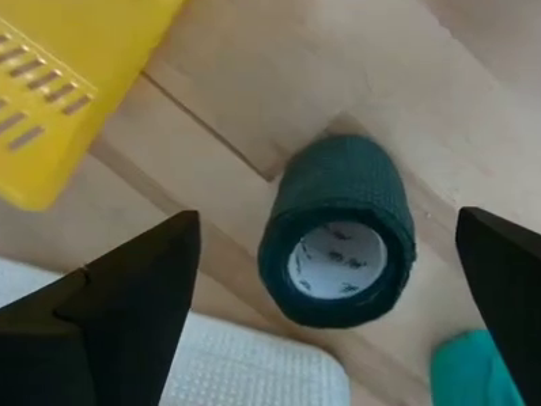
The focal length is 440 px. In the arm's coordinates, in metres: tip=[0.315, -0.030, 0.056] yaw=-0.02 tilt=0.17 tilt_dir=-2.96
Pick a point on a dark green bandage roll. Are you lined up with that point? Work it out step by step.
Dark green bandage roll: pixel (337, 245)
Where the gripper would land: (343, 210)
Error right in the picture ≈ -0.002 m
Error up in the picture ≈ -0.020 m
Picture right, in the arm's axes = (cos(yaw), sin(yaw)) = (cos(-0.02), sin(-0.02)) = (1.000, -0.020)
Picture up, in the arm's axes = (-sin(yaw), cos(yaw)) = (0.020, 1.000)
Move = error right × picture right + error up × picture up = -0.002 × (1.000, -0.020) + (-0.020) × (0.020, 1.000) = (-0.002, -0.020) m
Target = tip + move = (0.315, -0.030) + (-0.002, -0.020) = (0.313, -0.050) m
Length of the move = √((-0.002)² + (-0.020)²) = 0.02010 m
Lined up (within 0.02 m)? 0.02010 ≥ 0.02, so no
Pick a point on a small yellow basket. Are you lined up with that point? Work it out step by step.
Small yellow basket: pixel (23, 4)
Where the gripper would land: (343, 210)
Error right in the picture ≈ -0.123 m
Error up in the picture ≈ 0.050 m
Picture right, in the arm's axes = (cos(yaw), sin(yaw)) = (cos(-0.02), sin(-0.02)) = (1.000, -0.020)
Picture up, in the arm's axes = (-sin(yaw), cos(yaw)) = (0.020, 1.000)
Move = error right × picture right + error up × picture up = -0.123 × (1.000, -0.020) + 0.050 × (0.020, 1.000) = (-0.122, 0.052) m
Target = tip + move = (0.315, -0.030) + (-0.122, 0.052) = (0.193, 0.022) m
Length of the move = √((-0.122)² + 0.052²) = 0.133 m
Lined up (within 0.02 m)? 0.133 ≥ 0.02, so no
